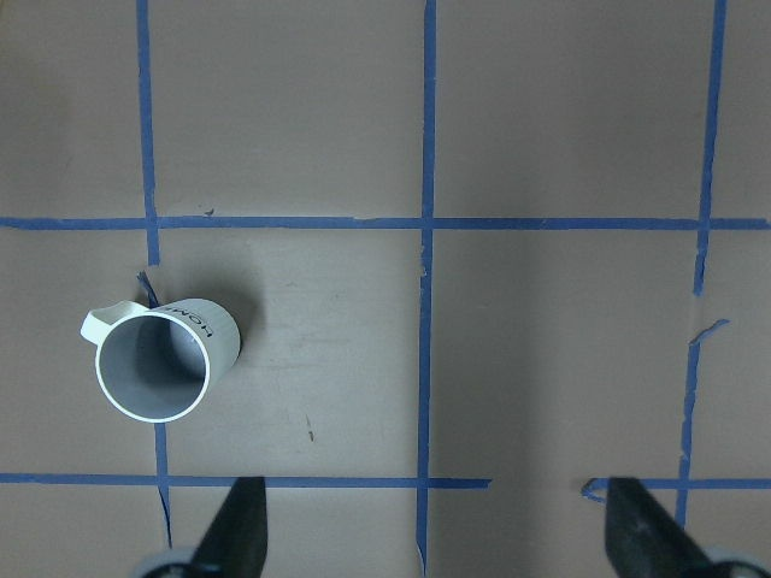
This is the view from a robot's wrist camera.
Along the approach axis only, how far from the fingertips to the cup at <157, 363>?
Options: 17 centimeters | 32 centimeters | 9 centimeters | 61 centimeters
32 centimeters
Horizontally speaking, is the cup at <157, 363> right of the tool tip?
Options: No | Yes
No
